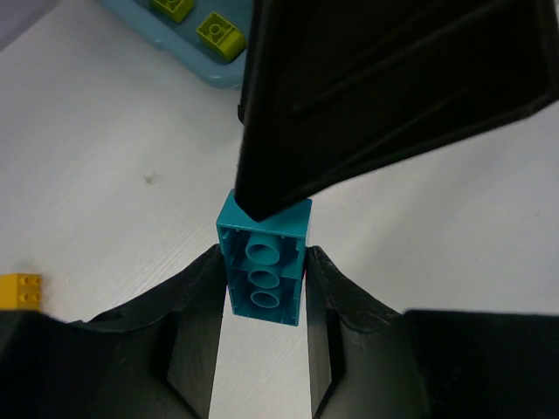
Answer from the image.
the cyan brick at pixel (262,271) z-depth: 13.3 cm.
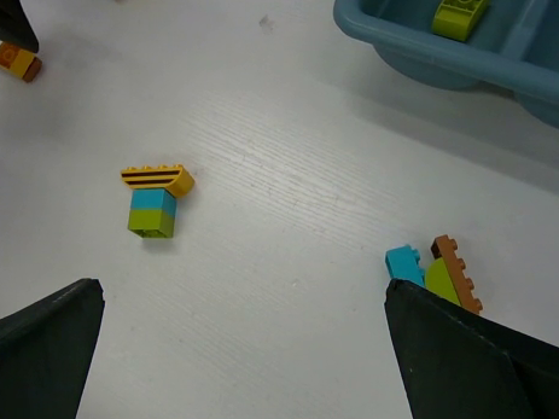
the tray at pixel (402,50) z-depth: 36.0 cm.
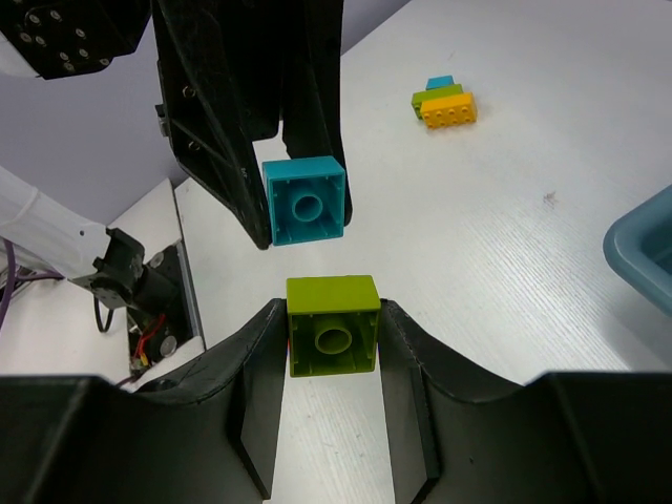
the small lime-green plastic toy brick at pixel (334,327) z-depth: 13.8 cm.
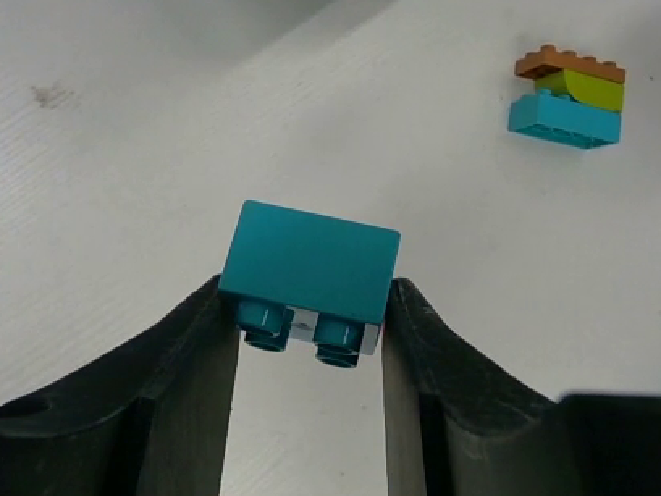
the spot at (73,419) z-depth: 6.9 cm.
